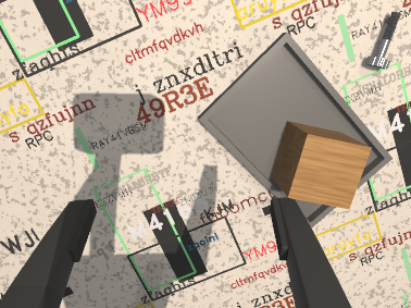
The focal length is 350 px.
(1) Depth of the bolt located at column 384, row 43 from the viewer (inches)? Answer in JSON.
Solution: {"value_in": 9.1}
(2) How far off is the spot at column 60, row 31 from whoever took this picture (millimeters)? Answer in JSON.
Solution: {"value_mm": 223}
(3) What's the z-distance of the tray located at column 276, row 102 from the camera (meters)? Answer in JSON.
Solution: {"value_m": 0.243}
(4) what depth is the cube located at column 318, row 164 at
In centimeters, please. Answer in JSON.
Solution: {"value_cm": 21.3}
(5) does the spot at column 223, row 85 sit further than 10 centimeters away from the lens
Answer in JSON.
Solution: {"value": true}
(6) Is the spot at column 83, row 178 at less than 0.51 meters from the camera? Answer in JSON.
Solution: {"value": true}
